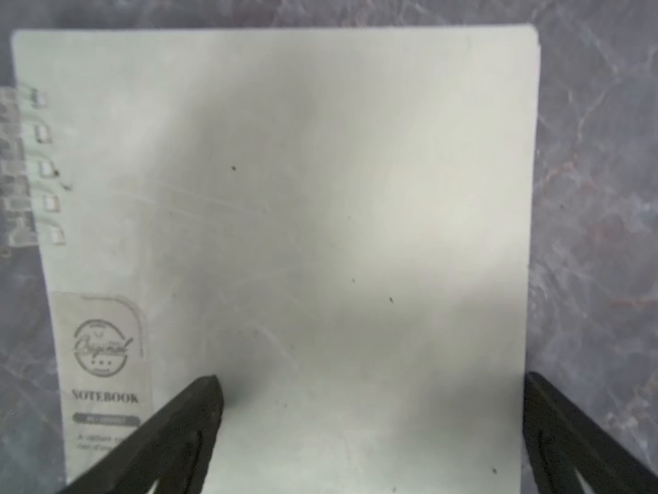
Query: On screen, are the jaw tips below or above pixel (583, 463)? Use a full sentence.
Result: In the picture, the jaw tips are above pixel (583, 463).
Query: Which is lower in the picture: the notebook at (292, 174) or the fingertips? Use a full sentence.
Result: The fingertips are lower in the picture.
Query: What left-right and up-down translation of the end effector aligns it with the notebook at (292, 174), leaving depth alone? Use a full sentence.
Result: The sideways and vertical offset from the gripper's axis to the notebook at (292, 174) is 24 mm to the left and 60 mm up.
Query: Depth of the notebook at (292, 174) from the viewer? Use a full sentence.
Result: The distance from the camera to the notebook at (292, 174) is 93 mm.
